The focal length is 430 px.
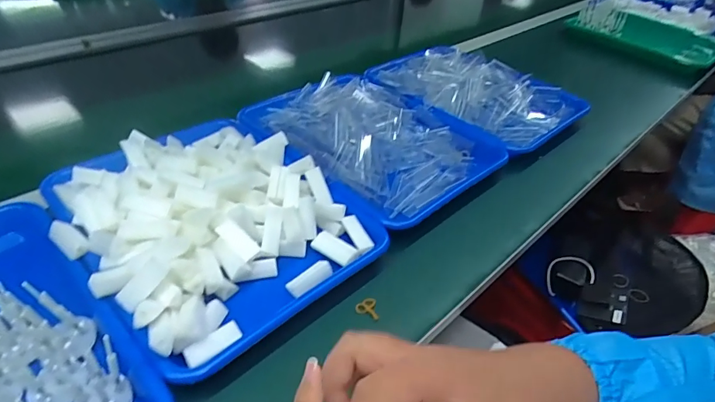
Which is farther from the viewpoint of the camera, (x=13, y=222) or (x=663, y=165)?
(x=663, y=165)

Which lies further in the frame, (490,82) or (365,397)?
(490,82)

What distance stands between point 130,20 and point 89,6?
0.340 ft

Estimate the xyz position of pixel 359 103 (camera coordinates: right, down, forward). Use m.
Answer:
(0.003, -0.147, 0.654)

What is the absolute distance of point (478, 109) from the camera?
0.69 metres

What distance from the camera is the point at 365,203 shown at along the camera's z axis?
0.50m

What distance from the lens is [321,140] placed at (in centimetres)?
57.4

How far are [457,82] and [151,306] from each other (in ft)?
1.85

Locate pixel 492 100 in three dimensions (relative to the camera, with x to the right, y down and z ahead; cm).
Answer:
(22.0, -16.3, 70.4)

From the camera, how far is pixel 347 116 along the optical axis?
609 millimetres

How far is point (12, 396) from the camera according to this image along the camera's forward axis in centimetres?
31.3

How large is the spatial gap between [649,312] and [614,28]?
2.083 ft

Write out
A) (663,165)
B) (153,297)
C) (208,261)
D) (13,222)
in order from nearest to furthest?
(153,297) → (208,261) → (13,222) → (663,165)

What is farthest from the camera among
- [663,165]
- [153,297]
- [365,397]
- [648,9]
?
[663,165]

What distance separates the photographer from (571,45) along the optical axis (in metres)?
1.02

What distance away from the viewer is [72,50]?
864 mm

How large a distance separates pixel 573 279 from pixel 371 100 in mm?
470

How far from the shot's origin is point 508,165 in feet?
1.92

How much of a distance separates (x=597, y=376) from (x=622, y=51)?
0.95 m

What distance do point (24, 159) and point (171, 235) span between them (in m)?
1.63

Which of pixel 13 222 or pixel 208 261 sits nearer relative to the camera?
pixel 208 261

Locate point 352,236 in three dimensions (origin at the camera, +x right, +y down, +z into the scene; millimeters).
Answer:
(-5, 38, 465)

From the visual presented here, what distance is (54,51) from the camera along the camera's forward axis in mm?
866
